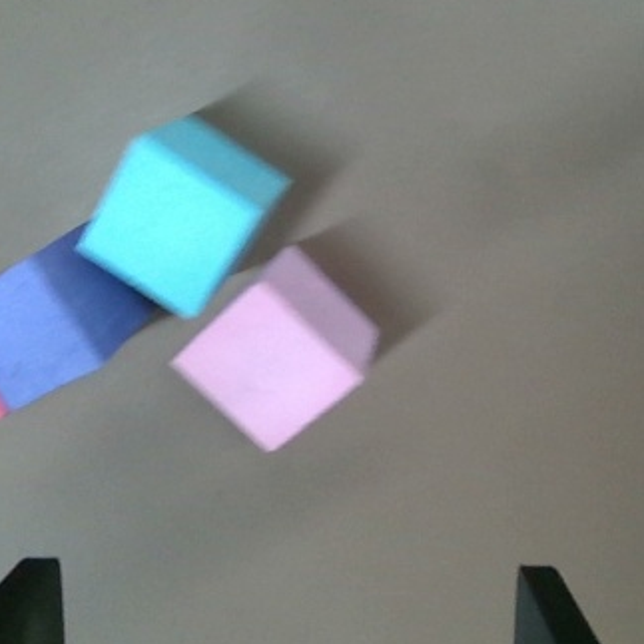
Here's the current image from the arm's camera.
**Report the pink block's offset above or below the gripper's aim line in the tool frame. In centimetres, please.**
up 3.0

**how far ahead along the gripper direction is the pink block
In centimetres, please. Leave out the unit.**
18.1

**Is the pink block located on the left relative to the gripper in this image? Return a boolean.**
true

